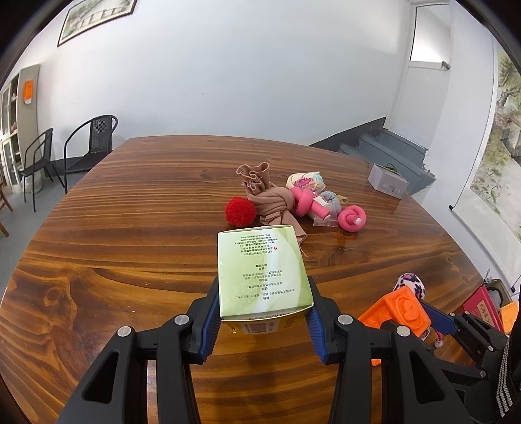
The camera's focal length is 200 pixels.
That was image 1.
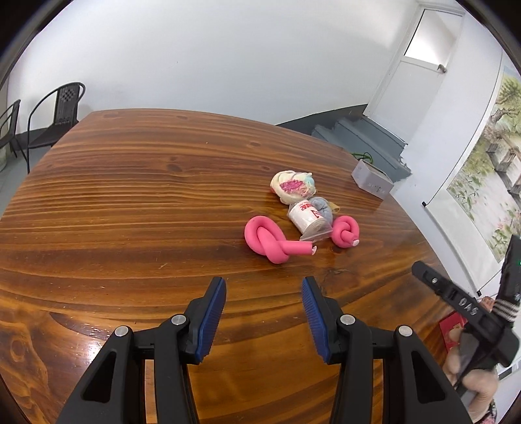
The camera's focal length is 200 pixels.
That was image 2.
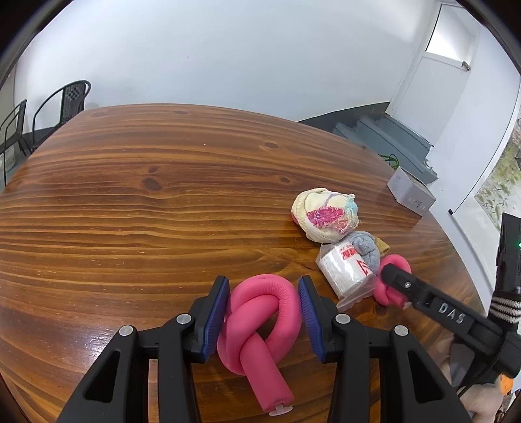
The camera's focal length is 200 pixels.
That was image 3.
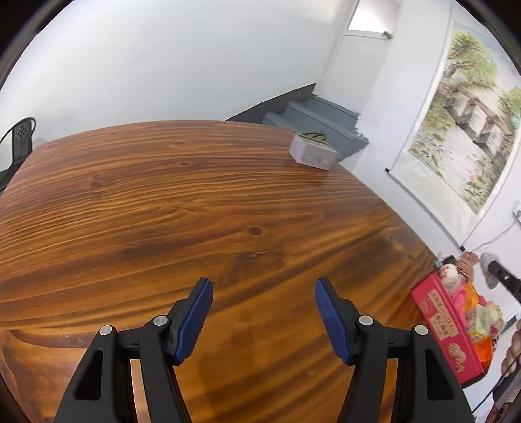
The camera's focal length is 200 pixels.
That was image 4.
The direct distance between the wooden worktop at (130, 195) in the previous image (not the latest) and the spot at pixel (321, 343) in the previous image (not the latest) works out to 21.1 centimetres.
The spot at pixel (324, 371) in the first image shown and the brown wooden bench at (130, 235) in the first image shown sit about 26.9 centimetres from each other.
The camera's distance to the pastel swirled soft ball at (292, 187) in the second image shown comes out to 28.5 centimetres.
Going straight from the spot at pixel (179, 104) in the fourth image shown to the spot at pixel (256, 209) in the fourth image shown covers 163.4 centimetres.
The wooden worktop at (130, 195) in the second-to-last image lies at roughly 17.5 centimetres from the camera.
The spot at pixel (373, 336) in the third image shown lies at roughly 6.6 centimetres from the camera.
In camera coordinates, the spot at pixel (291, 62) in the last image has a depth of 142.2 centimetres.
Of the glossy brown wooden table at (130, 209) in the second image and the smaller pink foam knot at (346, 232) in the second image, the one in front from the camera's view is the glossy brown wooden table.
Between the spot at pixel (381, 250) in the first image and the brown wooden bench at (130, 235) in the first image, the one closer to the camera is the brown wooden bench at (130, 235) in the first image.
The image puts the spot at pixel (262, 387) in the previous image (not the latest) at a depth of 6.4 centimetres.
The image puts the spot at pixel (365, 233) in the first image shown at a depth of 31.8 centimetres.
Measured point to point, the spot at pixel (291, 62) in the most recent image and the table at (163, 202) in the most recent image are 198.2 centimetres apart.
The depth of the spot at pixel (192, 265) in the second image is 18.9 centimetres.
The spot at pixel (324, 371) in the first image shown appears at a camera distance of 13.7 centimetres.
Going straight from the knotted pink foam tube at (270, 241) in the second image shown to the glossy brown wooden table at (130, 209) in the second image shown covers 17.4 centimetres.
